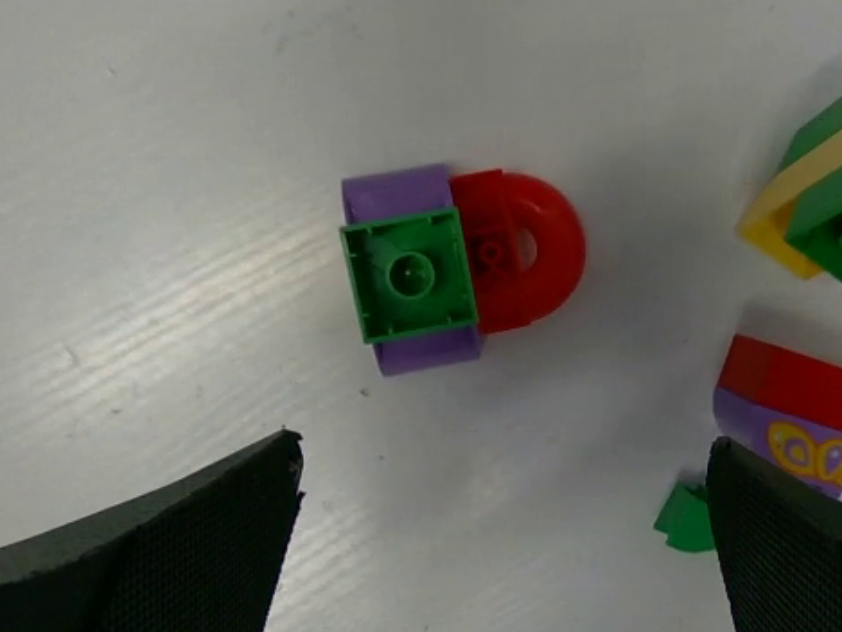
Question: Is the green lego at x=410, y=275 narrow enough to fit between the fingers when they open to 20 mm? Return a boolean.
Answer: false

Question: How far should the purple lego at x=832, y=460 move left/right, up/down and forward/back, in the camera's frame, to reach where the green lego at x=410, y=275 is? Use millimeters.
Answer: 130 mm to the left, 56 mm up and 31 mm back

